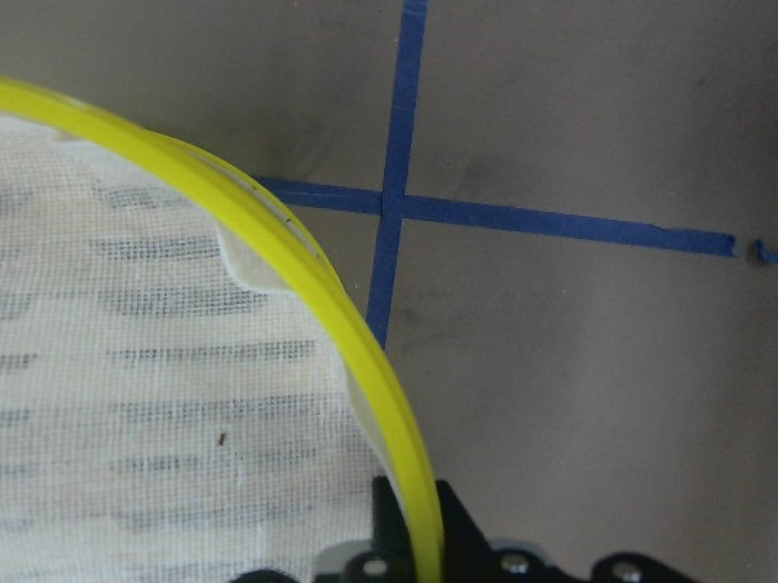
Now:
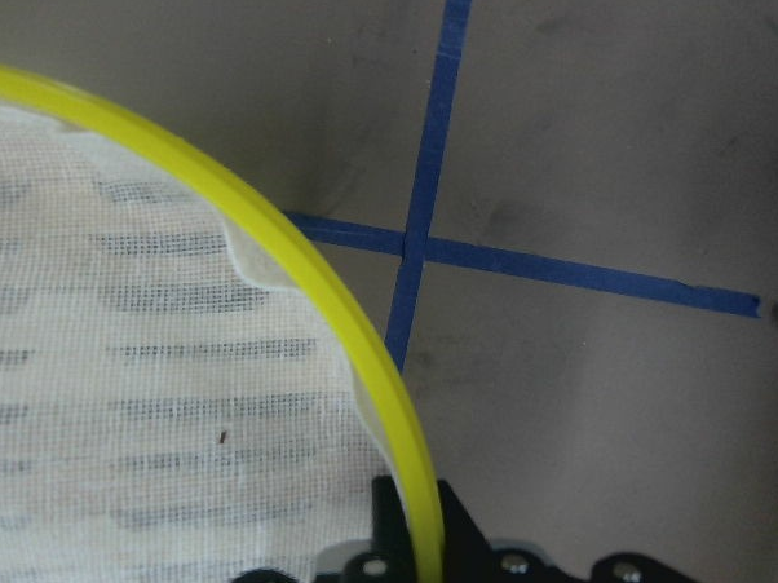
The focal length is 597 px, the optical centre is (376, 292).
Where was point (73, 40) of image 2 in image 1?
[42, 18]
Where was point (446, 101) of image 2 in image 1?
[415, 58]
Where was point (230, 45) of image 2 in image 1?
[198, 15]
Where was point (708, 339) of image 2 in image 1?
[686, 280]
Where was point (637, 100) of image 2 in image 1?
[604, 47]
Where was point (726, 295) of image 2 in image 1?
[702, 236]
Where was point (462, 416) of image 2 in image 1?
[448, 370]
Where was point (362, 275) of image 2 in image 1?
[342, 236]
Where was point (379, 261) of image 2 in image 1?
[358, 222]
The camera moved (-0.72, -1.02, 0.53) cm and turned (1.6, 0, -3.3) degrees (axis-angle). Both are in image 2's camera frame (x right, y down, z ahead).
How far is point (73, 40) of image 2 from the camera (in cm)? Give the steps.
In image 1: (42, 18)
Lens distortion: small
Without the rotation = (42, 18) rotated by (-1.6, 0, 3.3) degrees = (62, 20)
Shift in y = 20 − 40 = -20 px
Pixels from centre = 20 − 292 = -272 px
Depth = (focal length × move down − pixels from centre × move ahead) / shift = (597 × (-1.02) − (-272) × 0.53) / (-20) = (-608.94 − (-144.16)) / (-20) = -464.78 / (-20) = 23.2 cm
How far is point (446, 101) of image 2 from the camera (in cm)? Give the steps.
In image 1: (415, 58)
Lens distortion: small
Without the rotation = (415, 58) rotated by (-1.6, 0, 3.3) degrees = (427, 80)
Shift in y = 80 − 101 = -21 px
Pixels from centre = 80 − 292 = -212 px
Depth = (focal length × move down − pixels from centre × move ahead) / shift = (597 × (-1.02) − (-212) × 0.53) / (-21) = (-608.94 − (-112.36)) / (-21) = -496.58 / (-21) = 23.6 cm
